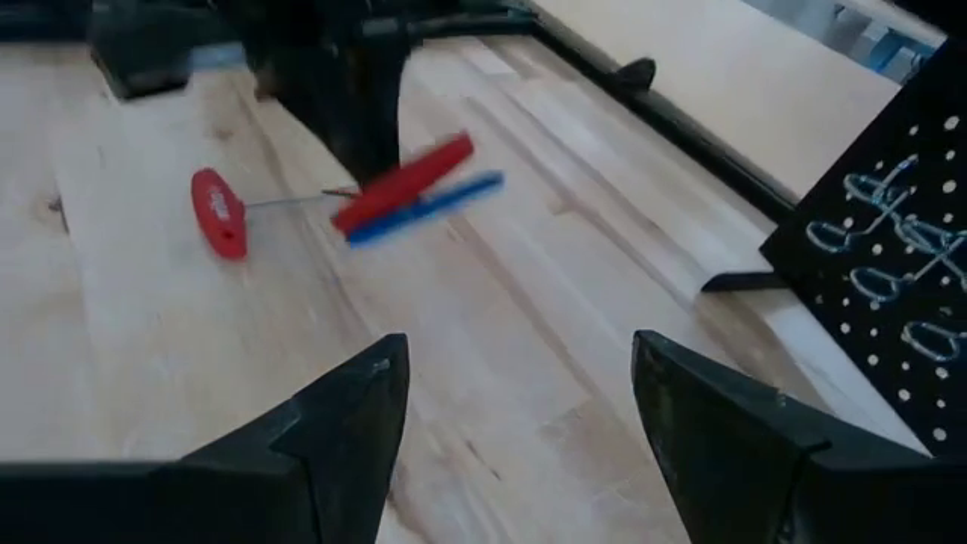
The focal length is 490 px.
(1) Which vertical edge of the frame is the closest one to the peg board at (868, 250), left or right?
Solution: right
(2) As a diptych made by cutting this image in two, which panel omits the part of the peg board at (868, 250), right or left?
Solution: left
